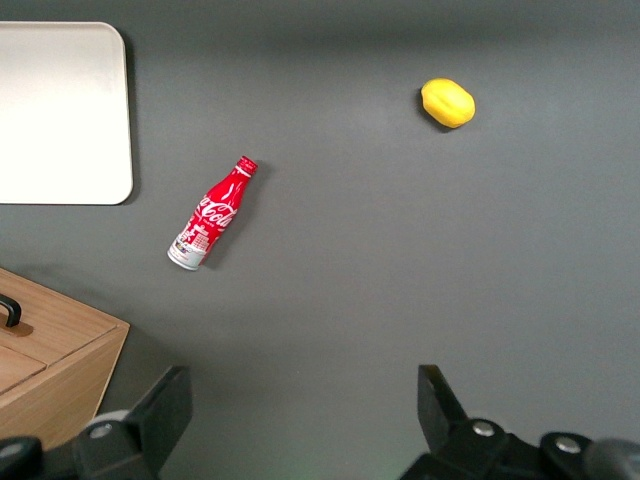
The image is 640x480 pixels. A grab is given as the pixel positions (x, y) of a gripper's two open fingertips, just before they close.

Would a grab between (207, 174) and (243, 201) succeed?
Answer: No

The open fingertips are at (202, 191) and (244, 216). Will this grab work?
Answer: Yes

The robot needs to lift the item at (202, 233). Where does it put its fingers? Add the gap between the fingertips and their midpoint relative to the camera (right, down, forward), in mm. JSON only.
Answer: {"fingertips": [[198, 198], [237, 225]], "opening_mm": 71, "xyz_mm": [-162, -43, 585]}

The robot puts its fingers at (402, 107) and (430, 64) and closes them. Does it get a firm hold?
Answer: No

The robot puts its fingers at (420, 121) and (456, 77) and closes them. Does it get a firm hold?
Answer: Yes

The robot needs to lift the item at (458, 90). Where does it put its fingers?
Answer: [[427, 131], [462, 78]]

